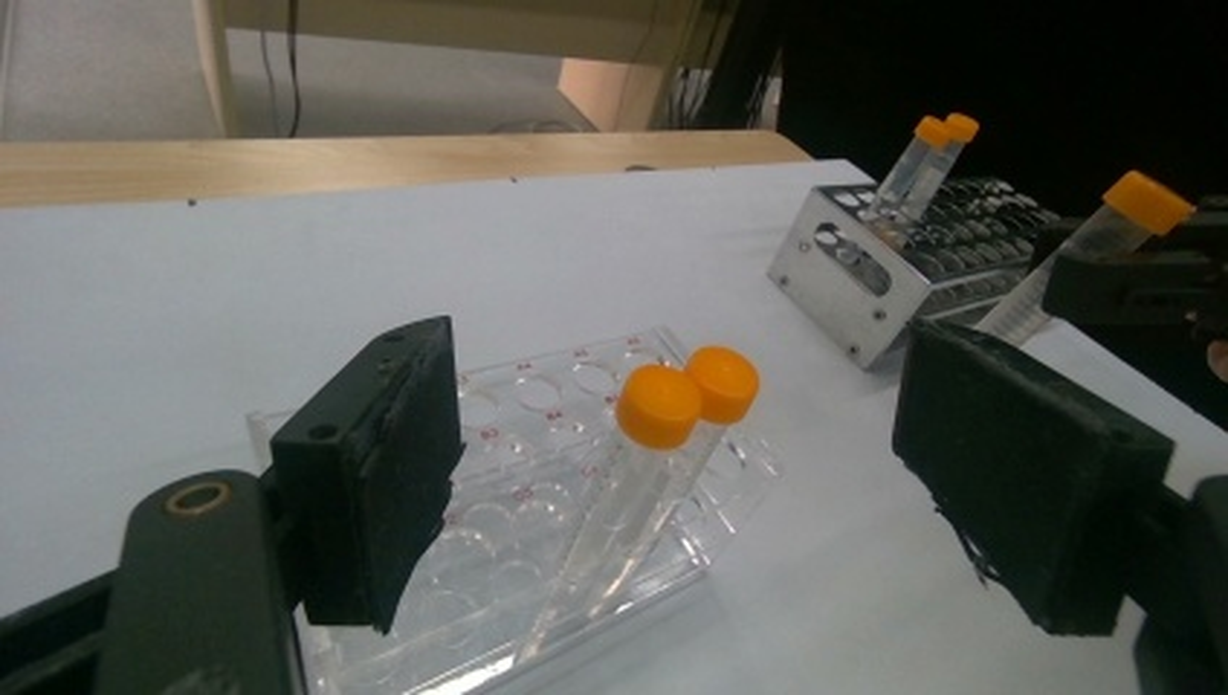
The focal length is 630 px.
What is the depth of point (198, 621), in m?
0.047
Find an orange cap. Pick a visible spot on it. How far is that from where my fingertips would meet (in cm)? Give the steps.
Where the fingertips would meet: pixel (669, 358), depth ≈ 11.2 cm
Orange cap: pixel (658, 401), depth ≈ 15.7 cm
Forward = object depth − fingertip depth = 15.7 − 11.2 = 4.5 cm
Right of the fingertips ≈ 0.1 cm
Down from the fingertips ≈ 1.1 cm
Distance = √(forward² + right² + down²) = √(4.5² + 0.1² + 1.1²) = 4.6 cm
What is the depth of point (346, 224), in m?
0.367
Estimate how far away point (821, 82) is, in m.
1.405
